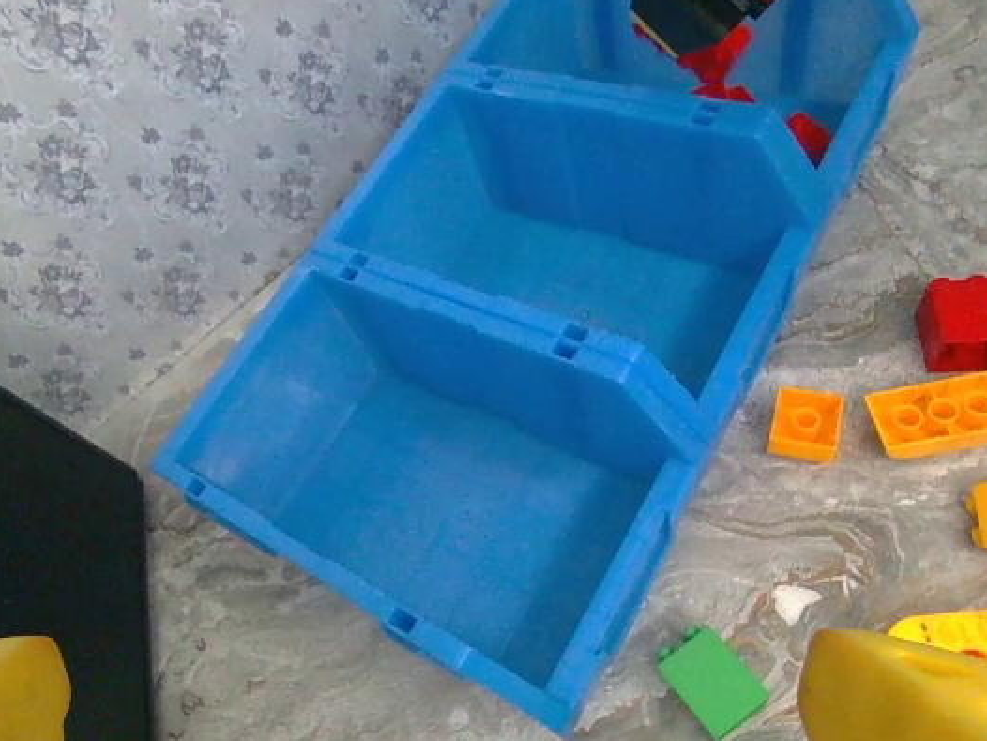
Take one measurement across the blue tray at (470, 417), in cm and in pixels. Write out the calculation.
Real span ≈ 25.0 cm
Edge pixels: (386, 149), (760, 364)
Span in the image = √((760 − 386)² + (364 − 149)²) = 431 px
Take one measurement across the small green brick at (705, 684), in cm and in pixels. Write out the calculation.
Real span ≈ 3.1 cm
Edge pixels: (685, 701), (738, 659)
Span in the image = √((738 − 685)² + (701 − 659)²) = 68 px
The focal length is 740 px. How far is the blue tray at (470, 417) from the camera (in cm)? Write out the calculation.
Distance = focal length × real span / span in the image = 740 × 25.0 / 431 = 42.9 cm
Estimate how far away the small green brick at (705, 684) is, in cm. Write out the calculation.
Distance = focal length × real span / span in the image = 740 × 3.1 / 68 = 33.7 cm
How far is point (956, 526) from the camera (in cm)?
35.6
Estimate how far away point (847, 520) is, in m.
0.373
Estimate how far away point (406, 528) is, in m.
0.447
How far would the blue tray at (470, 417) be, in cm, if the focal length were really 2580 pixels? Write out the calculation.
Distance = focal length × real span / span in the image = 2580 × 25.0 / 431 = 149.7 cm
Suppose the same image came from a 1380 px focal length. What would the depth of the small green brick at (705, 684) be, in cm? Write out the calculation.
Distance = focal length × real span / span in the image = 1380 × 3.1 / 68 = 62.9 cm
